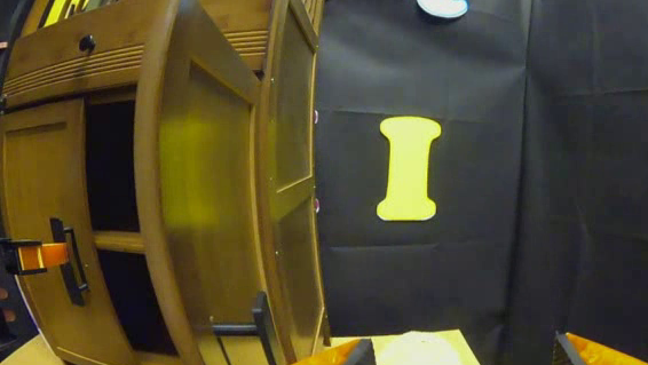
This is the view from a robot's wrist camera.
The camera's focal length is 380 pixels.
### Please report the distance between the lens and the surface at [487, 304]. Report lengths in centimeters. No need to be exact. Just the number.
106

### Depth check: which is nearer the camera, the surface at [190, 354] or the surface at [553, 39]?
surface at [190, 354]

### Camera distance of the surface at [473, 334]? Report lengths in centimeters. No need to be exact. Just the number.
108

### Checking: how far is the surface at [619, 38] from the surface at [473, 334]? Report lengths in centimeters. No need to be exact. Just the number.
113

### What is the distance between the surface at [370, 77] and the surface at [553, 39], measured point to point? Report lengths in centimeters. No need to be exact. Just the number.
56

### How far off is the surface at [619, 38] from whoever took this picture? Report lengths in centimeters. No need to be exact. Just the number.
59

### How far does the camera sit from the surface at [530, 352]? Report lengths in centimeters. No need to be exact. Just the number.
92

